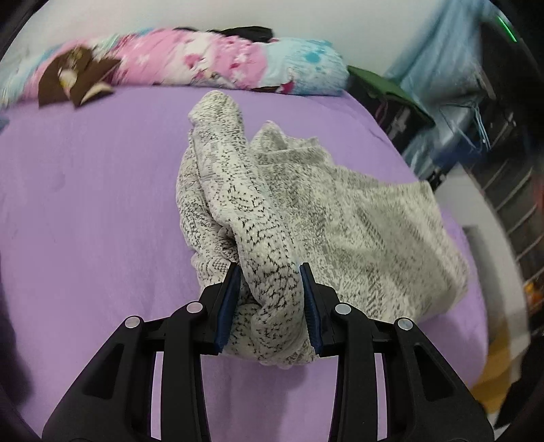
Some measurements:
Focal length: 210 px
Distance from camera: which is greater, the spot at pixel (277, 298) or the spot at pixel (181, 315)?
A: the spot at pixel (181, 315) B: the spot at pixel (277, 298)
B
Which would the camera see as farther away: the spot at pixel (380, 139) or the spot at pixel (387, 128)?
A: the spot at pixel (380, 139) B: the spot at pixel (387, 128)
B
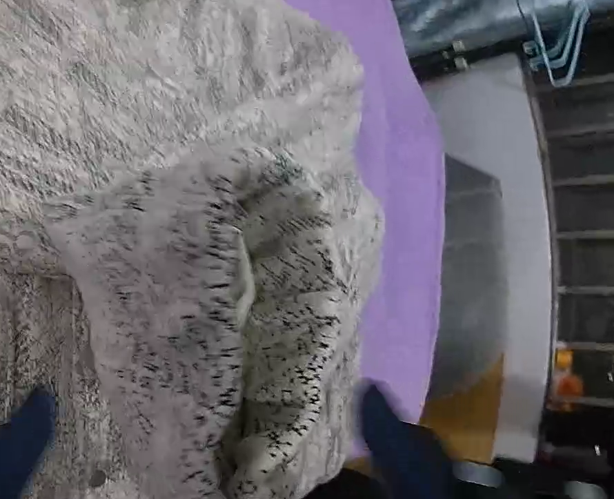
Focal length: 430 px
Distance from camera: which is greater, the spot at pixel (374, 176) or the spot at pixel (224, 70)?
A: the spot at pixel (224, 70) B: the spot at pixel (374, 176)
B
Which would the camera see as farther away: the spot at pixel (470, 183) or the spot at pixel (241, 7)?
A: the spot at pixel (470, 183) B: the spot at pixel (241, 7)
A
